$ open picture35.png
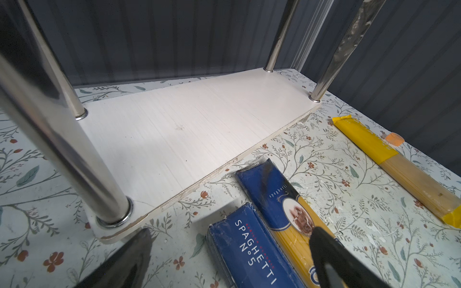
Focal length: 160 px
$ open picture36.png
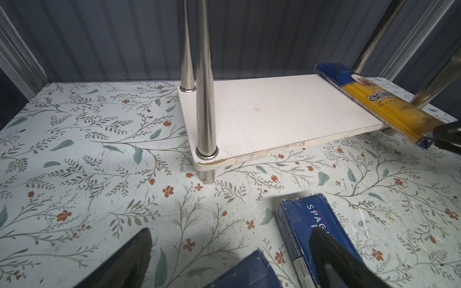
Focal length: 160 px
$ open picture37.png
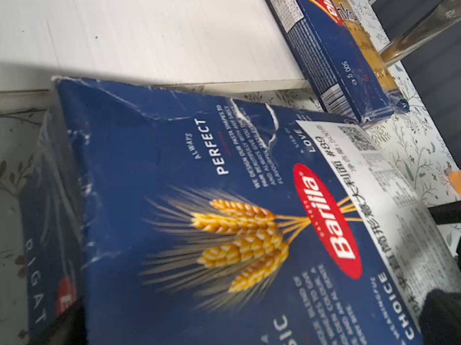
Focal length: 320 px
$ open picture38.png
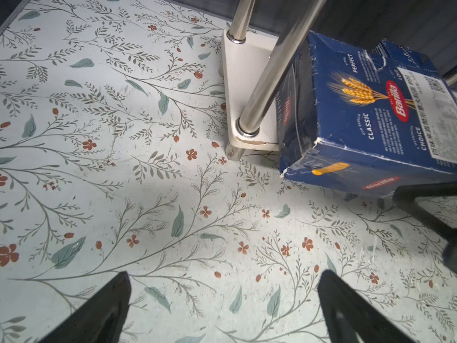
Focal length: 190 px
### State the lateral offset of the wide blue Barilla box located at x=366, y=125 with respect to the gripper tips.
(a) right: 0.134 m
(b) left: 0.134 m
a

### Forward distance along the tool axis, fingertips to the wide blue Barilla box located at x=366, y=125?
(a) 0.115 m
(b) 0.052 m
a

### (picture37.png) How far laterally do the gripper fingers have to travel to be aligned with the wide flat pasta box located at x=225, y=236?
left: 0.012 m

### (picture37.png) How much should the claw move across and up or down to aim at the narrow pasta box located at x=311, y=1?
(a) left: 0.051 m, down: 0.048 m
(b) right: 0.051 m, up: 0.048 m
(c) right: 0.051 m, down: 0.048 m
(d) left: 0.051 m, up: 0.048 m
b

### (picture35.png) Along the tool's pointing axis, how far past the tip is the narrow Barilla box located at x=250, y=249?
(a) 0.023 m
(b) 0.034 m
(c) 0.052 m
c

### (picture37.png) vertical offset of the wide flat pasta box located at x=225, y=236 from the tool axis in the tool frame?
up: 0.007 m

